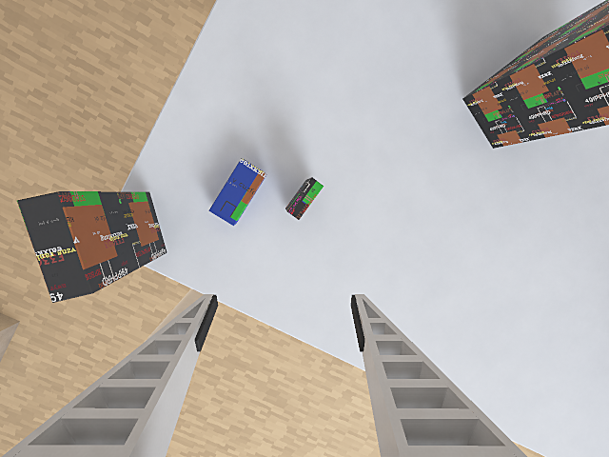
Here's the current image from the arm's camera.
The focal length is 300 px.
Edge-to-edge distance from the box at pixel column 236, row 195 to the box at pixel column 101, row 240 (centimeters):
6.2 centimetres
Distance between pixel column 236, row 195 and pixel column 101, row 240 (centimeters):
12.9 centimetres
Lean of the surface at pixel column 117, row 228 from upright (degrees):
0°
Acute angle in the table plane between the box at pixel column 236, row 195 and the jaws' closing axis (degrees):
57°
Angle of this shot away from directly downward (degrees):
9°
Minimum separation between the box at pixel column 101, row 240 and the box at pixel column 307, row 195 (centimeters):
14.1 centimetres
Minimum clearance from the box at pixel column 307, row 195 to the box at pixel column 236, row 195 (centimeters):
3.8 centimetres
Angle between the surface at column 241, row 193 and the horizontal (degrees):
0°
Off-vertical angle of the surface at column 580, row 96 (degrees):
0°
